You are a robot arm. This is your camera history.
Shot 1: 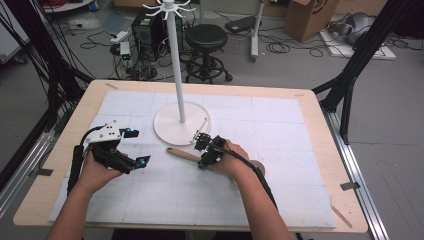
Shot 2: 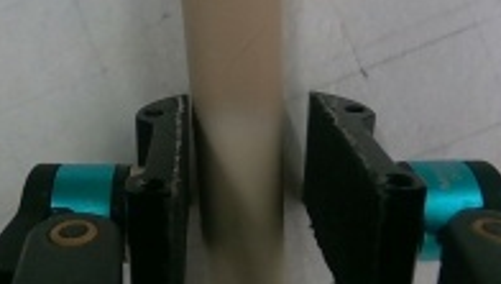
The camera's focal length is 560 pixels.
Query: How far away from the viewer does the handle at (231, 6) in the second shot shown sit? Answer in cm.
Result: 8.7 centimetres.
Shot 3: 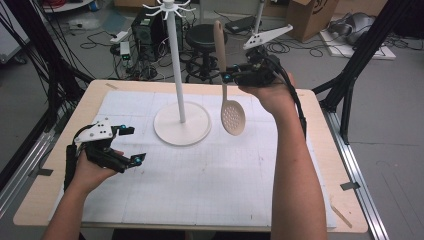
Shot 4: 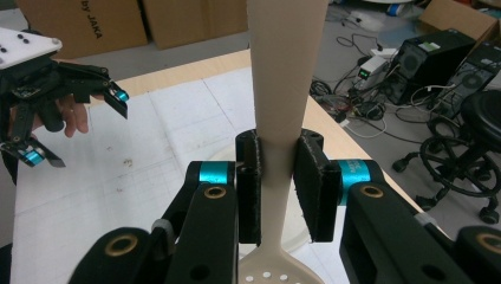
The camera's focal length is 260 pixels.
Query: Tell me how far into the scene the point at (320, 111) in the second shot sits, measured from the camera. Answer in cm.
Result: Depth: 8.9 centimetres.
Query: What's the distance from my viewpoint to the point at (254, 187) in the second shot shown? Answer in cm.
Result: Maybe 9.2 centimetres.
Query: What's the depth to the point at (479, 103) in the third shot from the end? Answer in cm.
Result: Somewhere near 11.4 centimetres.
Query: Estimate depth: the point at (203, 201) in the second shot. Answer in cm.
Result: It's about 9.3 centimetres away.
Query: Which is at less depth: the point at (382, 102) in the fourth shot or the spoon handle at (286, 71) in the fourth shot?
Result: Looks like the spoon handle at (286, 71) in the fourth shot.
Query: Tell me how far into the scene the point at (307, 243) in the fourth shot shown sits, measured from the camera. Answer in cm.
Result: 37.6 centimetres, roughly.
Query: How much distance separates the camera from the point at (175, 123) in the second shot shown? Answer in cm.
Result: About 8.4 centimetres.
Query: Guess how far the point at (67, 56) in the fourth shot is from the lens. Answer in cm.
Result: Looks like 170.2 centimetres.
